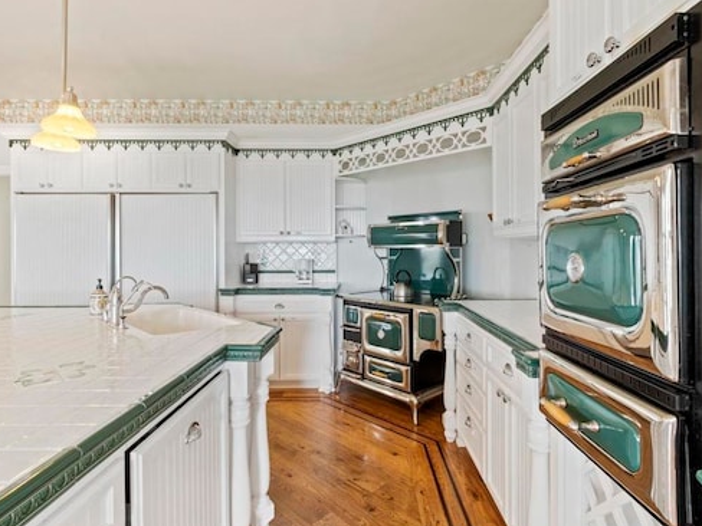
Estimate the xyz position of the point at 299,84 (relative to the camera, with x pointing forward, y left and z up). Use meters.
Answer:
(3.17, 0.40, 1.44)

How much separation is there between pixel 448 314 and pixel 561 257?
154 cm

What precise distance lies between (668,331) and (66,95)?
2.55 meters

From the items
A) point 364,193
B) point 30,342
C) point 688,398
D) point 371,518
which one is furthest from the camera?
point 364,193

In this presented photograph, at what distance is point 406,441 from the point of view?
2.55 metres

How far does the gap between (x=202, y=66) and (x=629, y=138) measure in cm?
296

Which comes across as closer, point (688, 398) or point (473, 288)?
point (688, 398)

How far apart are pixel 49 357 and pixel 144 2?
76.3 inches

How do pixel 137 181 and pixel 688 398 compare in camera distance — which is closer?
pixel 688 398

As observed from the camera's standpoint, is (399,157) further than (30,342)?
Yes

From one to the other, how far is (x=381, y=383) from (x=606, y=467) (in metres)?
2.28

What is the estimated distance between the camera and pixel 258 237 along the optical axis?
3825 mm

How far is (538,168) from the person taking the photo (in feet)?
6.50

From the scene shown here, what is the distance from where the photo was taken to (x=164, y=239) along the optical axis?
11.8 feet

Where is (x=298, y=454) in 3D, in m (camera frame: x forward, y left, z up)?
(2.43, 0.31, -1.15)

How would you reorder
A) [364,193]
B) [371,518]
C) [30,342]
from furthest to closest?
[364,193]
[371,518]
[30,342]

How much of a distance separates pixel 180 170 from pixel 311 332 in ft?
6.10

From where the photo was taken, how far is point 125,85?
327 centimetres

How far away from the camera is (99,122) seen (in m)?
3.67

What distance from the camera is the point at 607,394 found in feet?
2.75

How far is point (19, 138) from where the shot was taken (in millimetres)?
3641

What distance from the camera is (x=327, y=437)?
2635 mm

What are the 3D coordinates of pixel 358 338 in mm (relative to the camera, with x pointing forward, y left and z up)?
(3254, -75, -615)
